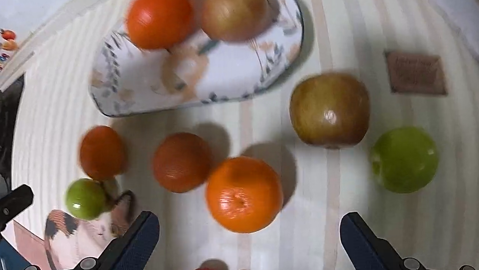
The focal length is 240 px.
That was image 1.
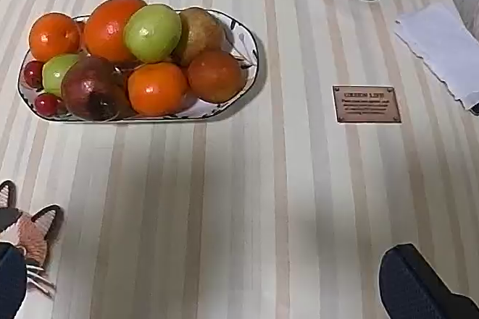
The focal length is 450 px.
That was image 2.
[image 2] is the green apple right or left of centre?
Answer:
Left
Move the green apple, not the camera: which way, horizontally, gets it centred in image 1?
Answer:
Left
